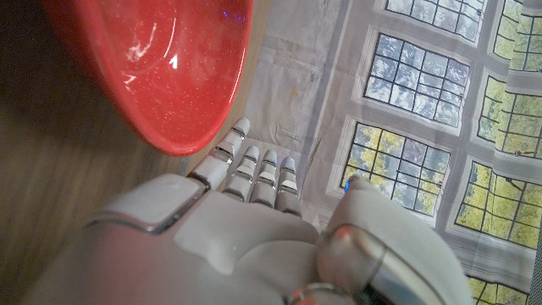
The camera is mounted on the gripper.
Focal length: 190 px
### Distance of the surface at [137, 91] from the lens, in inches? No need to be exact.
5 in

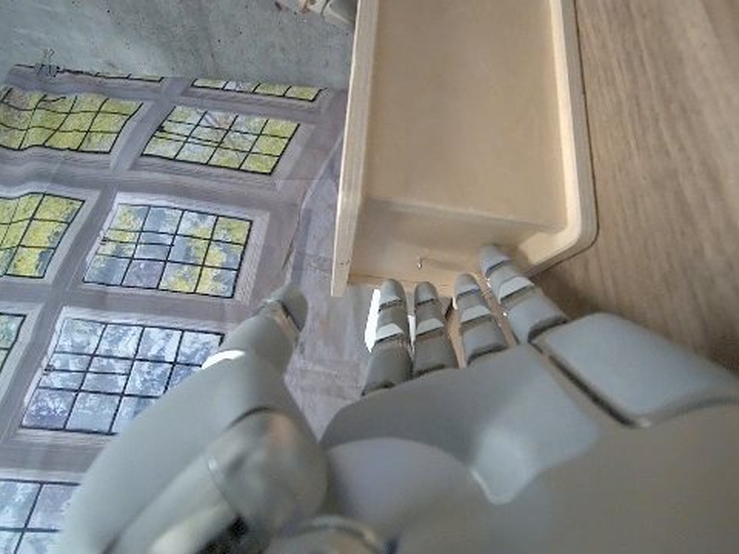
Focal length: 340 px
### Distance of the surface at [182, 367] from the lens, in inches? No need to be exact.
24 in

